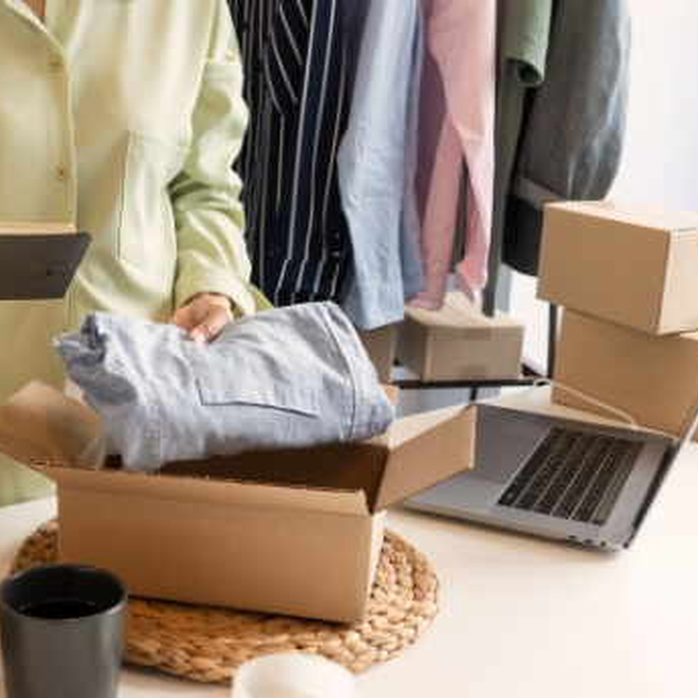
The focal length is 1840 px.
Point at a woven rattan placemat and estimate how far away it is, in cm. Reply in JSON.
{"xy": [270, 634], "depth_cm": 133.2}
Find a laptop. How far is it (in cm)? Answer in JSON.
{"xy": [571, 469], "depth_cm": 172.0}
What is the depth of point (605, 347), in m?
1.907
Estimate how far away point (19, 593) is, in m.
1.256
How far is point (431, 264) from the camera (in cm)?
239.8
